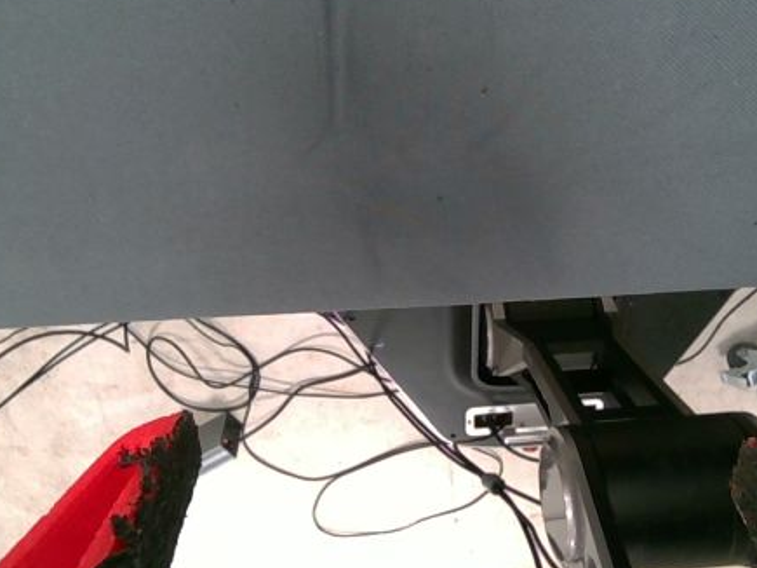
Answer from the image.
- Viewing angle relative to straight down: 32 deg
